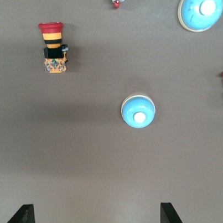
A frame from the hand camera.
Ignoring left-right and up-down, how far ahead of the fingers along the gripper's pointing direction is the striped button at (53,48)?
20.2cm
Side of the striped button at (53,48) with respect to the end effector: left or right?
left
